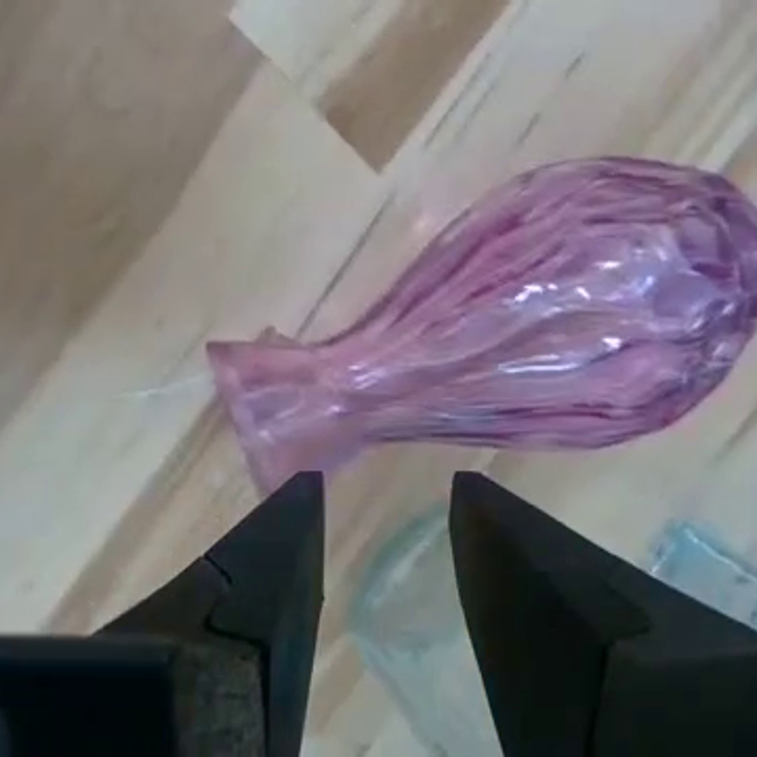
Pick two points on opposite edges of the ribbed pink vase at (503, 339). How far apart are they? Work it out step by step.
Real size ≈ 5.4 cm
Opposite edges: (462, 216), (540, 449)
Apparent size = √((540 − 462)² + (449 − 216)²) = 246 px
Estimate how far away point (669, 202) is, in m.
0.136
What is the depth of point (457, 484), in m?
0.101
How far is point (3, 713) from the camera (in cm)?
3.5
